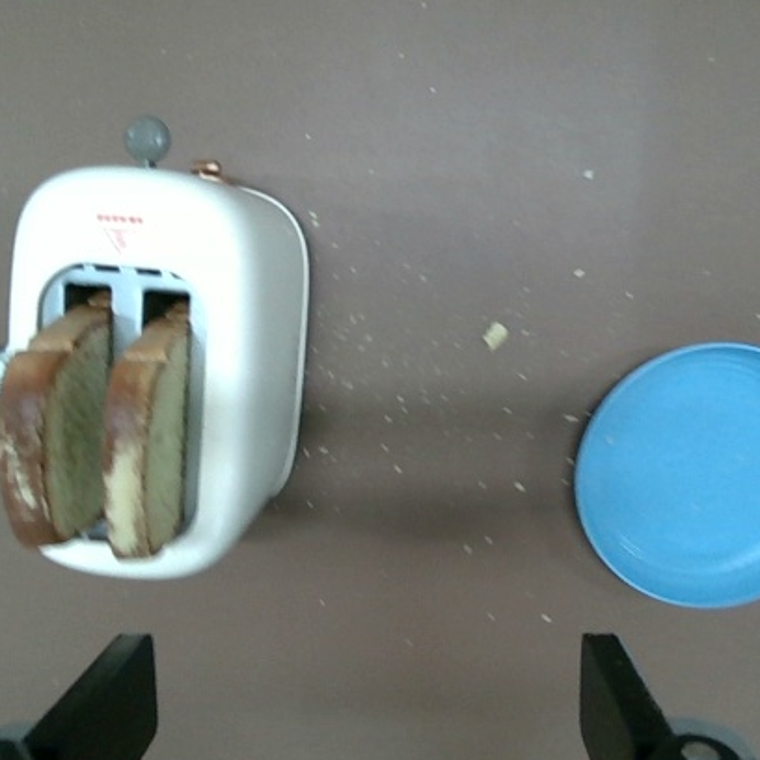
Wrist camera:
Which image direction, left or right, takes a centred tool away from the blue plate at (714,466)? Left.
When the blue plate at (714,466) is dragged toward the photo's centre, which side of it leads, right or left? Left.
